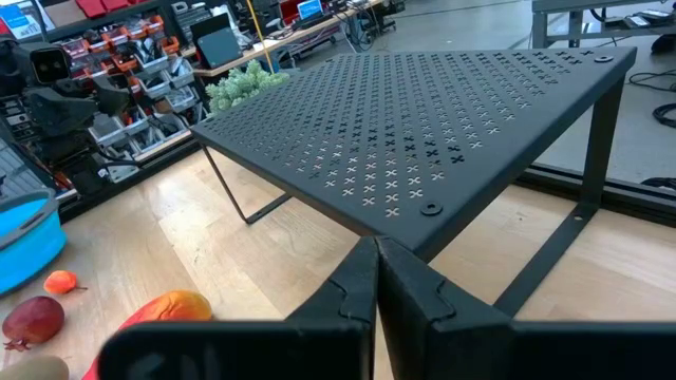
Question: Nudging the red fruit at pixel (x=34, y=322) sideways with fingers on its left side in the camera's view: away from the gripper or toward the gripper?
Answer: toward the gripper

Question: Which side of the frame should the arm head for if it wants to avoid the red fruit at pixel (x=34, y=322): left or right?
Answer: right

Question: If a spotlight crossed the photo starting at the right edge, would it light the wrinkled red-orange elongated toy fruit at pixel (x=182, y=305) after or before lighting the centre?
Answer: after

